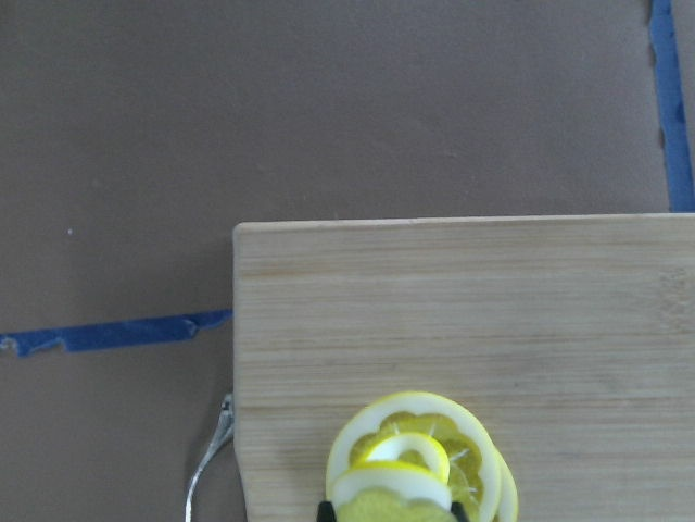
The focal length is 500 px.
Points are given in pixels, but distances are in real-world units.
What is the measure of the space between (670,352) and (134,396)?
0.198 metres

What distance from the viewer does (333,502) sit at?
0.439 ft

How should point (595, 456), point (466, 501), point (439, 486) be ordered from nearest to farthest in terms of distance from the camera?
point (439, 486)
point (466, 501)
point (595, 456)

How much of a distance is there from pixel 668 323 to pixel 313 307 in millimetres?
125

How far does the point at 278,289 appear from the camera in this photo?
0.178 meters

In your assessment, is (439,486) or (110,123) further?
(110,123)

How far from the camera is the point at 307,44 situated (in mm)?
202

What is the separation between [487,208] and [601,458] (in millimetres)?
98

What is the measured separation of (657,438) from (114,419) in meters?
0.200

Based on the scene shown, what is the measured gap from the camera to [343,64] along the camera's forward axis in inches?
7.93

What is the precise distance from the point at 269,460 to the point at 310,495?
18 mm

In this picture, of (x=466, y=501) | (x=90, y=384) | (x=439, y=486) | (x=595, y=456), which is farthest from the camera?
(x=90, y=384)

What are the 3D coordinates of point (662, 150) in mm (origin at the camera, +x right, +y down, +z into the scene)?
(124, -43, 198)

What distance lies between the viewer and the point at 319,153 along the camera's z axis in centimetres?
20.0

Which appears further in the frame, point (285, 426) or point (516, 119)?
point (516, 119)

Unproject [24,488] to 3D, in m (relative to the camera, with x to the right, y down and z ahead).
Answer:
(-0.126, 0.089, 0.194)

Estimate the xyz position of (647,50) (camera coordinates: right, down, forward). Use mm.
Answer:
(120, -83, 200)

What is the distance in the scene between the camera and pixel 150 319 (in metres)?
0.197

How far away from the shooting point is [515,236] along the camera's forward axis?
0.178m

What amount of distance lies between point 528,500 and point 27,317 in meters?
0.200

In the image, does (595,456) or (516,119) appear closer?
(595,456)

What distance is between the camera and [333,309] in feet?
0.582

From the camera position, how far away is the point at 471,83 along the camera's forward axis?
0.200 metres
